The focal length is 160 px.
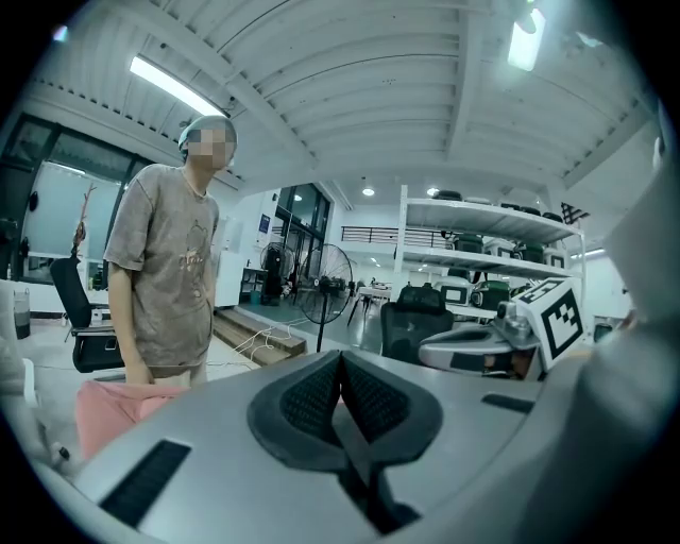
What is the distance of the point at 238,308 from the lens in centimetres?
284.0

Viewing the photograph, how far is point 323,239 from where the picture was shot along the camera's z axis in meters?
7.39

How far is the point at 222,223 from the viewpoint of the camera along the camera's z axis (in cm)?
250.1

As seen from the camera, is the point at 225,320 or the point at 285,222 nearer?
the point at 225,320

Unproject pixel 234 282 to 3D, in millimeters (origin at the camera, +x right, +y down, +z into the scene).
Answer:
(-2105, 225, 2843)

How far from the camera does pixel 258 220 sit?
3749 mm

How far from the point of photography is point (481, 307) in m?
1.14

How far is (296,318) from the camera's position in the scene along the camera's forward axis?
116.28 inches

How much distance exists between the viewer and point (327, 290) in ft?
5.24

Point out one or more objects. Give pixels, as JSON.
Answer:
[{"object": "dark strap", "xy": [360, 459]}]

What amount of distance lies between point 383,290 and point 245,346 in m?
2.53

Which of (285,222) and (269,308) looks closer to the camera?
(269,308)

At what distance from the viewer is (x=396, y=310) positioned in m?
1.11

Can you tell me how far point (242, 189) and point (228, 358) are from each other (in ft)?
10.96

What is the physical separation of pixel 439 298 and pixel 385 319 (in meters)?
0.42

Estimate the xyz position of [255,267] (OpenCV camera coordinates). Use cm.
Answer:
(-217.3, -9.2, 382.8)

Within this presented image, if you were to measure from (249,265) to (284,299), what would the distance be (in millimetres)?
1421

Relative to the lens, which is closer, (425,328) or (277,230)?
(425,328)
